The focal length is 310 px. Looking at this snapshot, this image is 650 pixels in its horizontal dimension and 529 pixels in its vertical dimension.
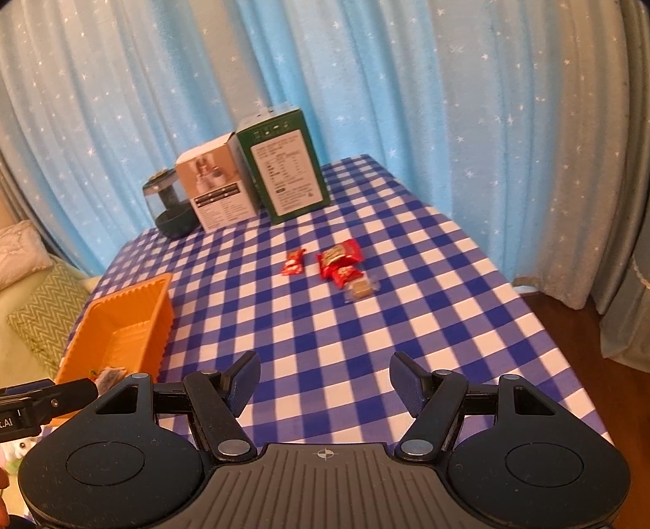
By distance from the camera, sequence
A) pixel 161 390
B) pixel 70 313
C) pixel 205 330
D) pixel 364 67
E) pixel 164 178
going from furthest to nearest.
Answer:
pixel 70 313, pixel 364 67, pixel 164 178, pixel 205 330, pixel 161 390

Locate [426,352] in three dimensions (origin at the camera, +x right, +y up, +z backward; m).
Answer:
(0.107, -0.092, -0.308)

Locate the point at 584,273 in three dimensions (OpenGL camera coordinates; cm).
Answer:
(102.1, -1.5, -91.3)

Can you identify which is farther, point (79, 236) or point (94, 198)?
point (79, 236)

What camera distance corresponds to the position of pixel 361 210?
562mm

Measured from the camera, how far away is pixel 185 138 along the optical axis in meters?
0.849

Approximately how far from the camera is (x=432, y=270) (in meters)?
0.401

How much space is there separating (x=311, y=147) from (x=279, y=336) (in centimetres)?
34.7

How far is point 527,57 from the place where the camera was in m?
0.585

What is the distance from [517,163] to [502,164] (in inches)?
2.82

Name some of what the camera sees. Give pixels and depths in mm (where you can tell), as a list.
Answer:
- clear-wrapped brown sweet (360, 288)
- small red candy (293, 263): 478 mm
- larger red packet (339, 255): 437 mm

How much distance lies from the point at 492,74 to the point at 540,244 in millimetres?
699

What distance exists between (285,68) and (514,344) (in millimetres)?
845

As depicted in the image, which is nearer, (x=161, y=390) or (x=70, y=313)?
(x=161, y=390)

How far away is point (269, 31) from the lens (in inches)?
26.38

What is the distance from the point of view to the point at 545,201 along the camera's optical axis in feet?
2.924

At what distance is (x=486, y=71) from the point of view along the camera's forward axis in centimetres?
62.2

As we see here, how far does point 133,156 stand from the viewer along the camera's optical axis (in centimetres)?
90.2
